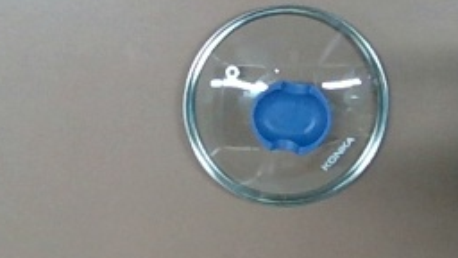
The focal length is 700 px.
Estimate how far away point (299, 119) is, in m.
0.54
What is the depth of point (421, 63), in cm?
58.7
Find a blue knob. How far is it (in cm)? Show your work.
Location: (290, 110)
Endpoints: (252, 111), (330, 122)
Apparent size = √((330 - 252)² + (122 - 111)²) = 79 px
Actual size ≈ 6.1 cm
Depth = focal length · actual size / apparent size = 700 · 6.1 / 79 = 54.1 cm
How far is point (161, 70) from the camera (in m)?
0.59
